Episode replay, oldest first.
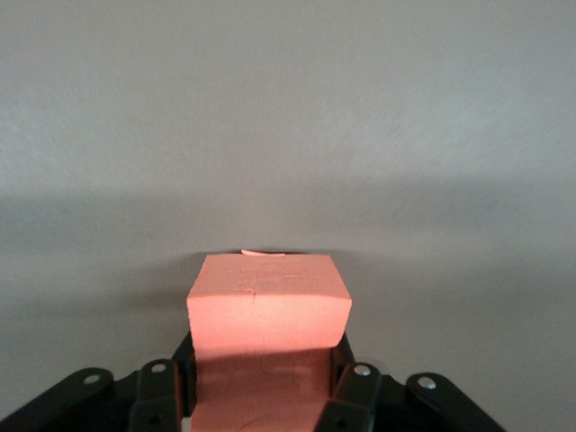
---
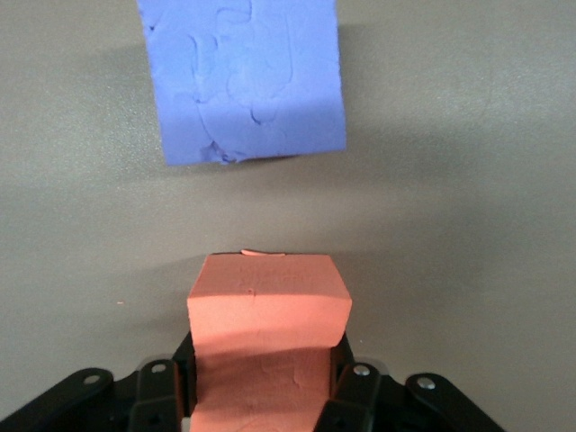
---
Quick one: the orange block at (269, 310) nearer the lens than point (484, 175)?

Yes.

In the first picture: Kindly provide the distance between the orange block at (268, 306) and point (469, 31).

0.189 m.

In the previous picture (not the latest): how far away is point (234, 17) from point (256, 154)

0.072 m.

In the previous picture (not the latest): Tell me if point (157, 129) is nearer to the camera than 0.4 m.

Yes.

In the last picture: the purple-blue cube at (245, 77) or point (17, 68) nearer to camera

The purple-blue cube at (245, 77).

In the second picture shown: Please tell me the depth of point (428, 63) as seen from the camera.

0.170 m.

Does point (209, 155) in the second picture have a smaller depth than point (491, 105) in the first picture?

Yes.

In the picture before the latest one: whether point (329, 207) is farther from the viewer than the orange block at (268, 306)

Yes.

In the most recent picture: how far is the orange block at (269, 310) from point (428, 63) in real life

0.140 m.

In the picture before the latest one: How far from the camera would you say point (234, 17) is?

0.181 m.

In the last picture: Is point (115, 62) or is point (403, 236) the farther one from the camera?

Point (403, 236).

